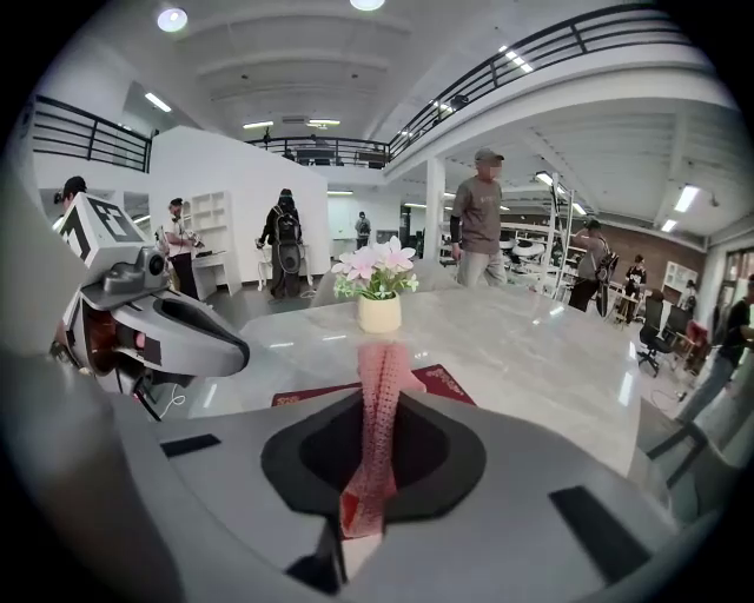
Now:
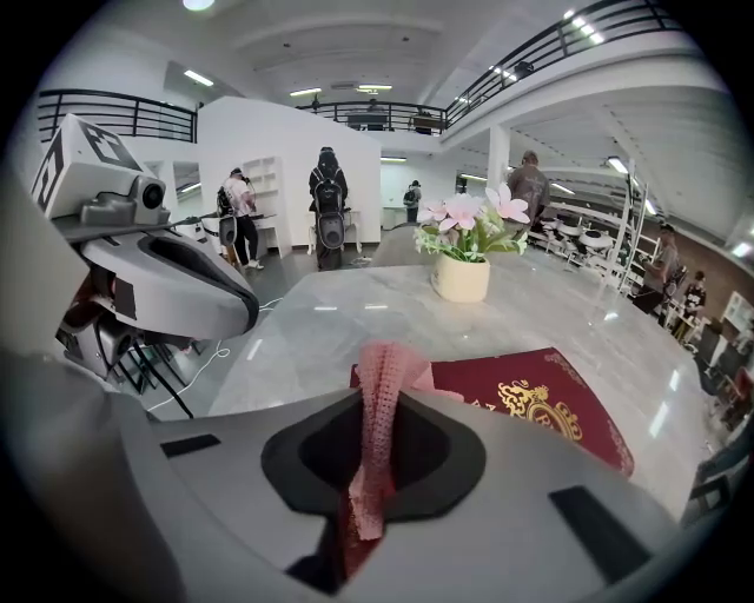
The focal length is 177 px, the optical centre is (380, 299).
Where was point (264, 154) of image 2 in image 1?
[214, 189]
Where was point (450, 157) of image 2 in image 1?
[394, 188]
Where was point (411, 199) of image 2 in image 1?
[359, 230]
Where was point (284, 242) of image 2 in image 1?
[233, 278]
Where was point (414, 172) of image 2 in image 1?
[360, 204]
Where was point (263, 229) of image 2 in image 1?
[211, 266]
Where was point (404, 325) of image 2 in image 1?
[328, 359]
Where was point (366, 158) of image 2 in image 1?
[314, 192]
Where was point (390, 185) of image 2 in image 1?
[338, 217]
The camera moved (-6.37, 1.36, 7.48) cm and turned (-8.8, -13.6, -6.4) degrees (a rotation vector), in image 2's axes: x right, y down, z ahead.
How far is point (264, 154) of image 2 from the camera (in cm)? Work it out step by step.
Match in image 1: (214, 189)
Lens distortion: too large to triangulate
Depth ~ 243.7 cm
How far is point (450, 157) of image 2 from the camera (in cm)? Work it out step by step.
Match in image 1: (394, 188)
Lens distortion: too large to triangulate
Depth ~ 377.5 cm
